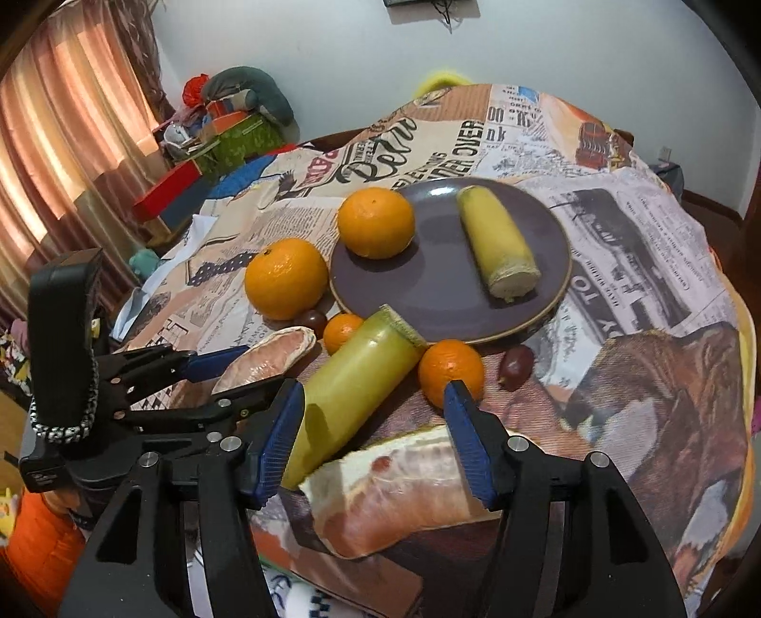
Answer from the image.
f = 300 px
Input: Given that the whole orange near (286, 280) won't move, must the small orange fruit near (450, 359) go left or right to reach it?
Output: left
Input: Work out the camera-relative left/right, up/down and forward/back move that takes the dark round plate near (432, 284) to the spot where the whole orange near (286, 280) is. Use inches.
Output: 4.1 to the left, 0.0 up, 0.8 back
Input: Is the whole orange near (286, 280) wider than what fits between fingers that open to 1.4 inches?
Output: Yep.
